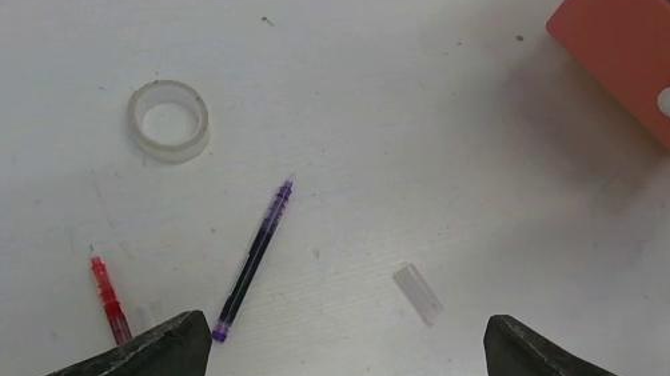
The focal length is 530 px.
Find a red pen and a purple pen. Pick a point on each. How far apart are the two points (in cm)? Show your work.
Red pen: at (111, 304), depth ≈ 31.4 cm
Purple pen: at (276, 208), depth ≈ 34.9 cm
Gap across the image ≈ 11.2 cm
Depth gap = 34.9 - 31.4 = 3.5 cm
Total distance = √(gap across the image² + depth gap²) = √(11.2² + 3.5²) = 11.7 cm
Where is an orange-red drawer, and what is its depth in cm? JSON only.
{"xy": [618, 27], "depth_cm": 30.4}
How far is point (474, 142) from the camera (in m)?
0.400
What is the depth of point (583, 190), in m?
0.413
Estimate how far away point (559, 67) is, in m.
0.433
